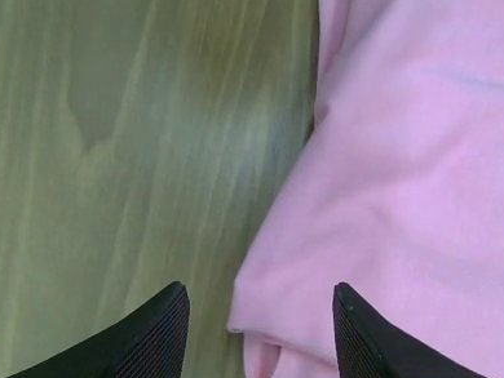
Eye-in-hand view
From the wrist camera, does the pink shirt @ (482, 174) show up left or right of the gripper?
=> That's right.
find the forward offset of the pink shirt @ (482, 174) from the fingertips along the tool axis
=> Roughly 0.07m ahead of the tips.
